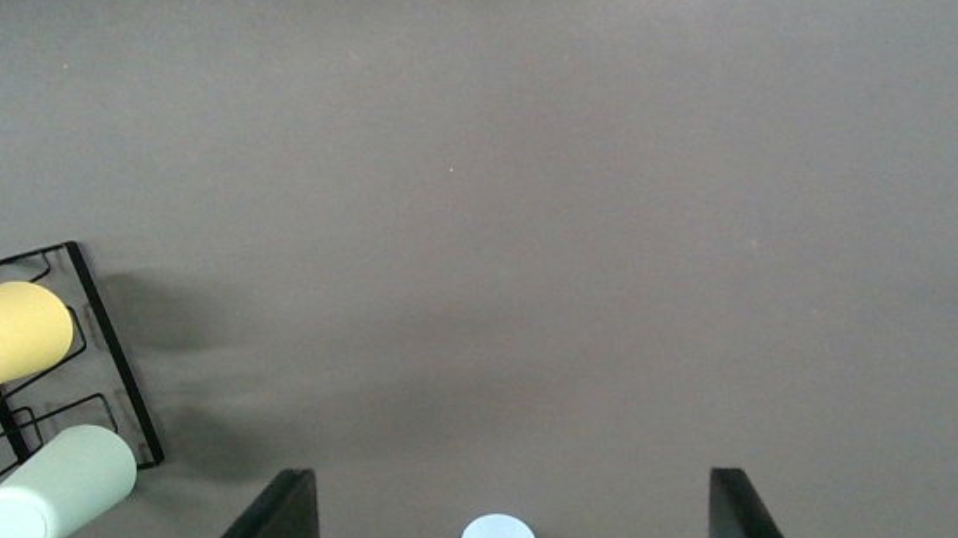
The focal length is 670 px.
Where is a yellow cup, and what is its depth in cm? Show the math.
Position in the image: (30, 327)
Edges: (30, 284), (30, 374)
Size in the image = 374 - 284 = 90 px
True size ≈ 7.5 cm
Depth = focal length × true size / size in the image = 670 × 7.5 / 90 = 55.8 cm
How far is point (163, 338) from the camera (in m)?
0.621
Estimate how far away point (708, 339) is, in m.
0.613
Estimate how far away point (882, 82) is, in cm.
55.5
